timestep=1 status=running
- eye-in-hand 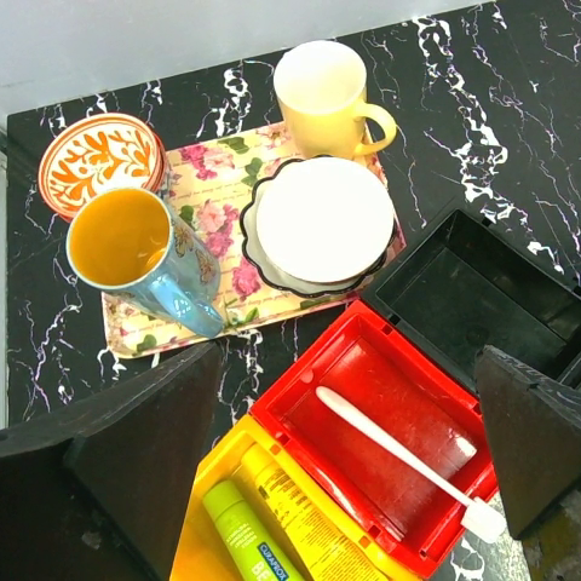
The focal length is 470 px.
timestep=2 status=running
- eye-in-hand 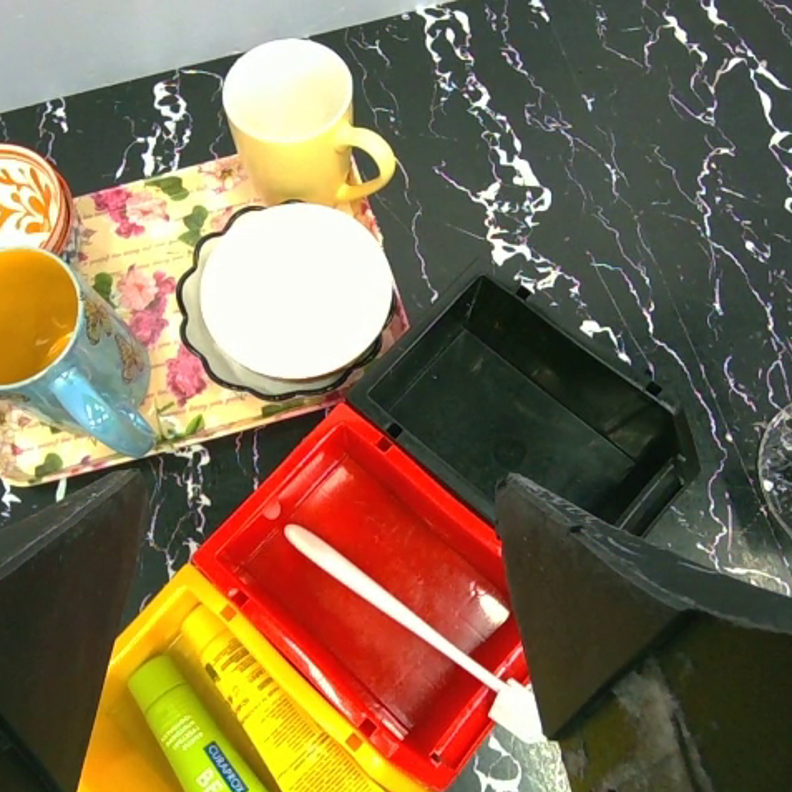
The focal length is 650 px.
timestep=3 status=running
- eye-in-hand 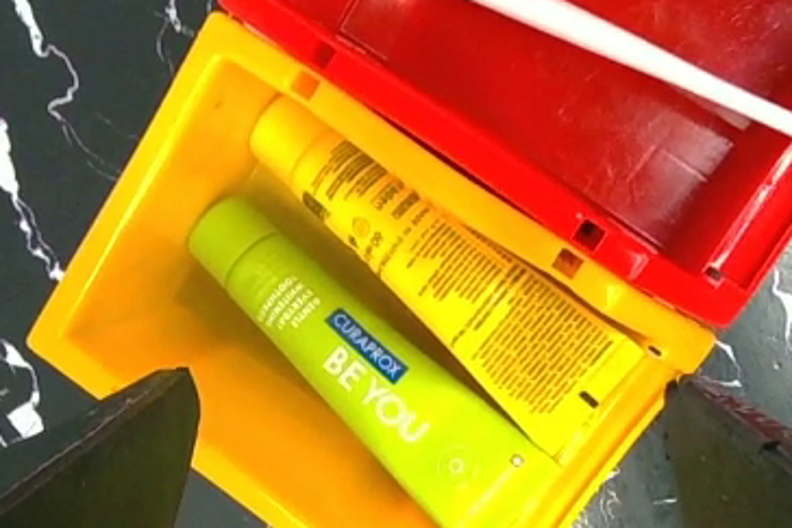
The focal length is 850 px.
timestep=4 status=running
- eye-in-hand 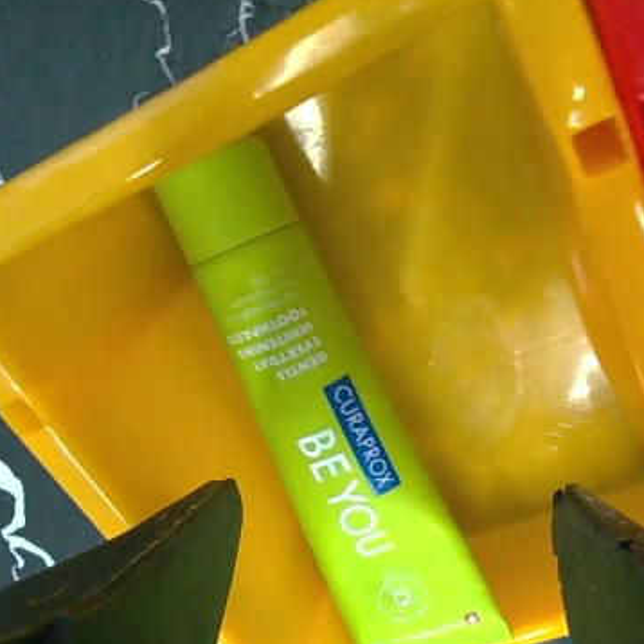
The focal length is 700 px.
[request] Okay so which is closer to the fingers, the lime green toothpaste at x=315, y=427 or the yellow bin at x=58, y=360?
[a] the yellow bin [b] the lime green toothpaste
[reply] [b]
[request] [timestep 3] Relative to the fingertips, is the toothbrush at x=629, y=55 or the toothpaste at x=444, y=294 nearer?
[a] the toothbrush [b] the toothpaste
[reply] [b]
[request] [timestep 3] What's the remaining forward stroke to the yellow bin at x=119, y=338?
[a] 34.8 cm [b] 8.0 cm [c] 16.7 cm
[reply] [b]
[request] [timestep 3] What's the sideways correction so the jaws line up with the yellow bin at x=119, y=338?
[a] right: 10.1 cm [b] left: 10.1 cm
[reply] [b]
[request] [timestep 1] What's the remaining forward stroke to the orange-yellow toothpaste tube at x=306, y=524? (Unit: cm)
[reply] 1.6 cm
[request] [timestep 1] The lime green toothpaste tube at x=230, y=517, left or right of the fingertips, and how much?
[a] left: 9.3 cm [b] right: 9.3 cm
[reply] [a]
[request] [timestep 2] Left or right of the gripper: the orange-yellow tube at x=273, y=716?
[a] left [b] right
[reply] [a]
